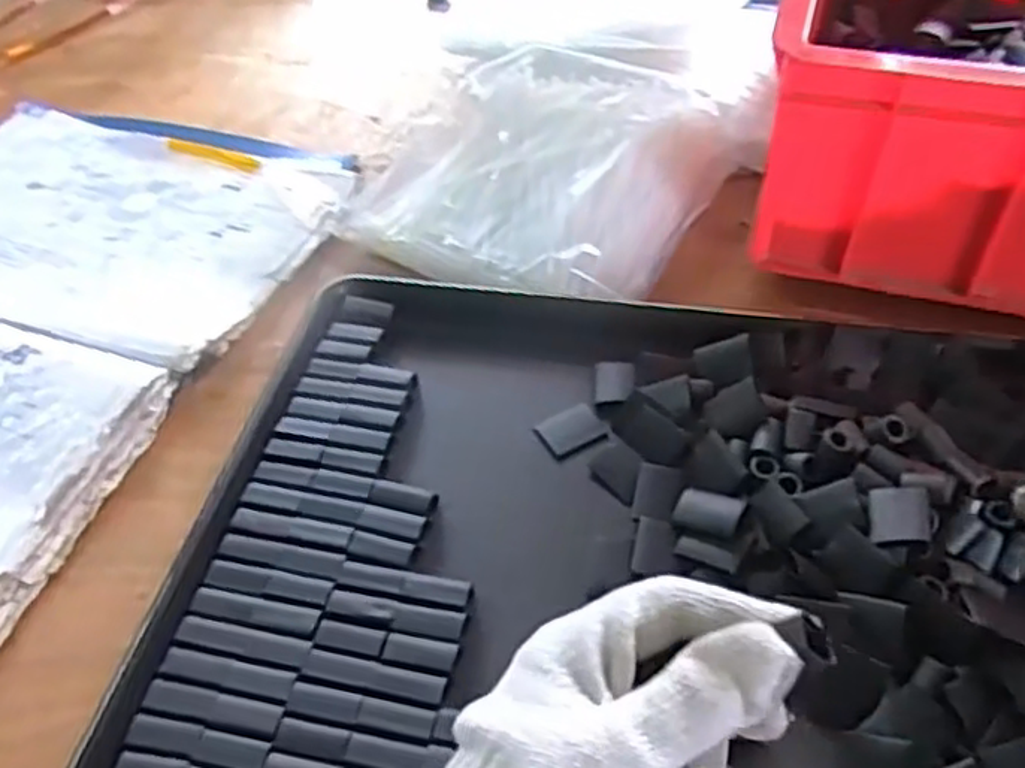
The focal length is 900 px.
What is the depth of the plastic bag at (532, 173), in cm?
60.2
